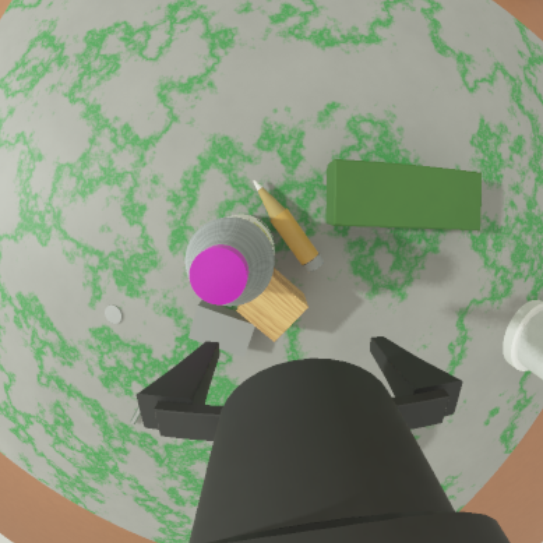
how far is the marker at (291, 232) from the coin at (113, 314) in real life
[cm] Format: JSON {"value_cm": 20}
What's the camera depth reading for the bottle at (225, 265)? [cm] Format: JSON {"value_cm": 16}
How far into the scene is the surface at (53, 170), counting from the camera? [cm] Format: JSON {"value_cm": 28}
